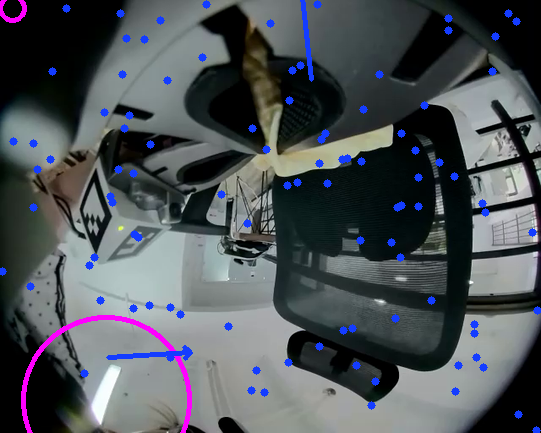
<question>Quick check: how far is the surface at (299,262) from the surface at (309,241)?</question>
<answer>75 mm.</answer>
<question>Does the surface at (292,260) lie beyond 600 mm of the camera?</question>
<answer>No.</answer>
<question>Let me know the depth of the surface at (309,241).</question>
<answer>317 mm.</answer>
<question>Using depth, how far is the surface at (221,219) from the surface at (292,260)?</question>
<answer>3982 mm.</answer>
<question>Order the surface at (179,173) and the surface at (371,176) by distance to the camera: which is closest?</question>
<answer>The surface at (179,173).</answer>
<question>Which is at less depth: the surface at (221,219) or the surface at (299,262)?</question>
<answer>The surface at (299,262).</answer>
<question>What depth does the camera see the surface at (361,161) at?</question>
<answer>220 mm.</answer>
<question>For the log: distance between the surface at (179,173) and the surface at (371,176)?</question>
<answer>300 mm.</answer>
